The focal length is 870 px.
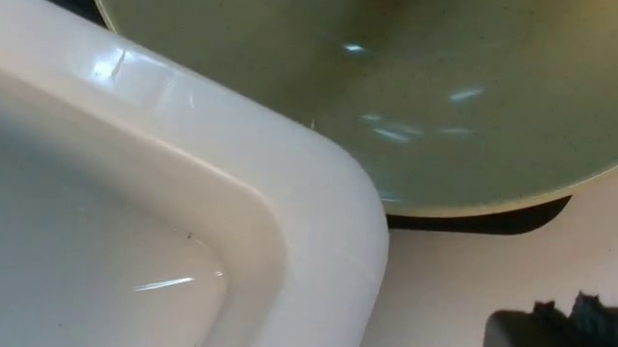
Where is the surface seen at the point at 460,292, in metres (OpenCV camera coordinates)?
(0.059, 0.047, 0.348)

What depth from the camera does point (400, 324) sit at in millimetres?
346

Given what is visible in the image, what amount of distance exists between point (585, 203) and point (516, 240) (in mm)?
31

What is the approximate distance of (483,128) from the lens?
0.292 metres

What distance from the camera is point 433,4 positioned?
34.1cm

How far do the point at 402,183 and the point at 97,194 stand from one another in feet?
0.415

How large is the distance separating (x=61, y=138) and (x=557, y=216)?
0.199 meters

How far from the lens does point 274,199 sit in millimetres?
192

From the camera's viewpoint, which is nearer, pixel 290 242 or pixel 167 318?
pixel 290 242

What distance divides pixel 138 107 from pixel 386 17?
6.58 inches

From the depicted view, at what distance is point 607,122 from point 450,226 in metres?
0.085

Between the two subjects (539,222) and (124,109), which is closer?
(124,109)

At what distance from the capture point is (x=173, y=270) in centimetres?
33.1

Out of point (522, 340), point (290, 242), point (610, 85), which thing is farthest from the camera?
point (610, 85)

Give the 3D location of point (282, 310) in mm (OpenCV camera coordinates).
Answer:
(-6, 30, 187)

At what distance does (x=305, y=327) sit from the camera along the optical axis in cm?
18.7

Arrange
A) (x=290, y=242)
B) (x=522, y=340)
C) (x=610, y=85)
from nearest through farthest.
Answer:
1. (x=522, y=340)
2. (x=290, y=242)
3. (x=610, y=85)

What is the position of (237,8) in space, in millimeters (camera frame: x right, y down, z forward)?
(-26, -60, 314)

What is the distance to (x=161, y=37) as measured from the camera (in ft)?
0.907

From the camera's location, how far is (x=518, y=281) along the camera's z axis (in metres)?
0.349

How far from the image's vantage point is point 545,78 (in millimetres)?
301

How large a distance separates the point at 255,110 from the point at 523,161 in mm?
104

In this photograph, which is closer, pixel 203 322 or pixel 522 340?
pixel 522 340
